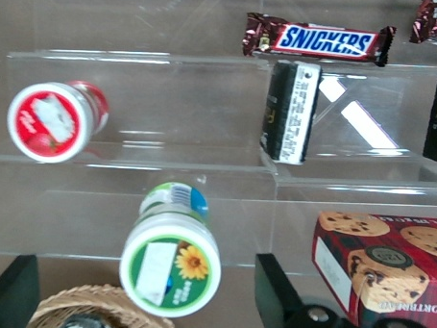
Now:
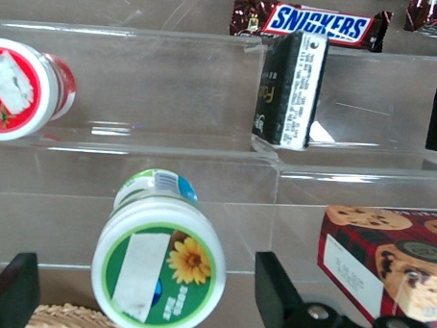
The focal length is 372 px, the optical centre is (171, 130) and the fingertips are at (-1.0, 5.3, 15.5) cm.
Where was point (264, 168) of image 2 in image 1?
[264, 181]
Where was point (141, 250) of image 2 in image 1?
[156, 254]
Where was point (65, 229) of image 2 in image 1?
[102, 229]
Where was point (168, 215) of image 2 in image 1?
[175, 230]
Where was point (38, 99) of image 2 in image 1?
[78, 130]
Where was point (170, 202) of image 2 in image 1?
[178, 218]
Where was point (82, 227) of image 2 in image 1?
[115, 227]
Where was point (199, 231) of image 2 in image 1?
[199, 241]
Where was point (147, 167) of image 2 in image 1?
[167, 180]
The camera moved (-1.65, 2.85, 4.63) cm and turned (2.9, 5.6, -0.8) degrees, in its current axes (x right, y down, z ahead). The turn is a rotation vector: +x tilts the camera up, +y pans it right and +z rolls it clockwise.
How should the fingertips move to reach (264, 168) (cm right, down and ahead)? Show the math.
Same point in image 1: (264, 181)
Lens distortion: small
With the camera's turn undone = (264, 181) rotated by (-2.9, -5.6, 0.8) degrees = (226, 200)
Parallax in x = 226 − 264 = -38 px
Pixels from centre = 226 − 171 = 55 px
Depth = (focal length × move right − pixels from centre × move ahead) ÷ parallax = (372 × (-1.65) − 55 × 4.63) ÷ (-38) = (-613.8 − 254.65) ÷ (-38) = -868.45 ÷ (-38) = 22.9 cm
Right of the camera = (x − centre x) × depth ÷ focal length = (264 − 171) × 22.9 ÷ 372 = 5.7 cm
Down from the camera = (y − centre y) × depth ÷ focal length = (168 − 130) × 22.9 ÷ 372 = 2.3 cm
Offset = (right, down, depth) − fingertips = (5.7, 2.3, 22.9) − (-1.0, 5.3, 15.5) = (6.7, -3.0, 7.4) cm
Between the fingers? no
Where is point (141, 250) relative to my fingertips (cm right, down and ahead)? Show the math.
Same point in image 1: (156, 254)
Lens distortion: small
With the camera's turn undone = (156, 254) rotated by (-2.9, -5.6, 0.8) degrees = (117, 276)
Parallax in y = 276 − 250 = 26 px
Pixels from centre = 276 − 130 = 146 px
Depth = (focal length × move down − pixels from centre × move ahead) ÷ parallax = (372 × 2.85 − 146 × 4.63) ÷ 26 = (1060.2 − 675.98) ÷ 26 = 384.22 ÷ 26 = 14.8 cm
Right of the camera = (x − centre x) × depth ÷ focal length = (141 − 171) × 14.8 ÷ 372 = -1.2 cm
Down from the camera = (y − centre y) × depth ÷ focal length = (250 − 130) × 14.8 ÷ 372 = 4.8 cm
Offset = (right, down, depth) − fingertips = (-1.2, 4.8, 14.8) − (-1.0, 5.3, 15.5) = (-0.2, -0.5, -0.7) cm
Between the fingers? yes
